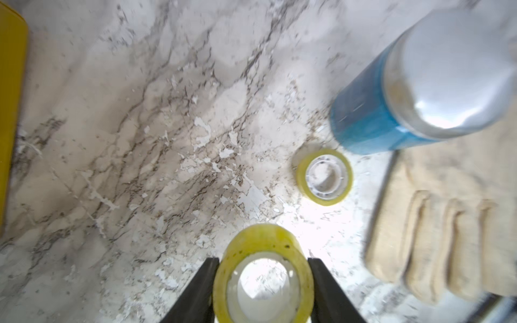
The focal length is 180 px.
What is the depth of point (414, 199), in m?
0.16
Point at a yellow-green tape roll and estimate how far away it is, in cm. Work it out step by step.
Position in the image: (264, 240)
Opposite edges: (216, 273), (311, 273)
Apparent size = 311 - 216 = 95 px
Actual size ≈ 3.6 cm
Distance from the camera = focal length × actual size / apparent size = 180 × 3.6 / 95 = 6.8 cm
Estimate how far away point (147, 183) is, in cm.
16.1
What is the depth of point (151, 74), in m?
0.17
